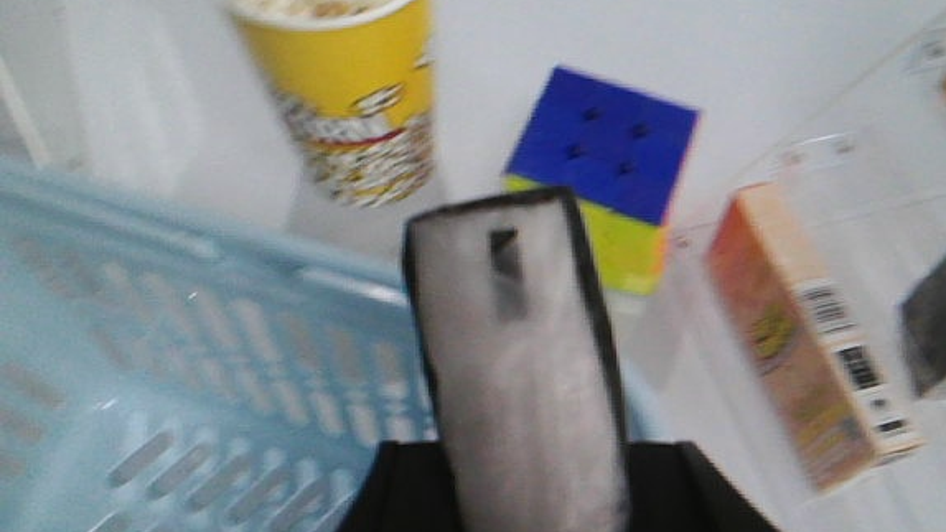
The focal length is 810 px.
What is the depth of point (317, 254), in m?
0.29
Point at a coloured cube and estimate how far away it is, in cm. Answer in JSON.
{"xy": [610, 163], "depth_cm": 43.4}
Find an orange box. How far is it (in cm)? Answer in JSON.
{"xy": [810, 328], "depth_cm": 40.0}
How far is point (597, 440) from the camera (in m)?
0.09
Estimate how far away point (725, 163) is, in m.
0.55
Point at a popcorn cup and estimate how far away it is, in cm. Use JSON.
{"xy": [337, 51], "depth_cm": 37.6}
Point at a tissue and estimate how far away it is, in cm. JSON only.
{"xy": [511, 322], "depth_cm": 9.4}
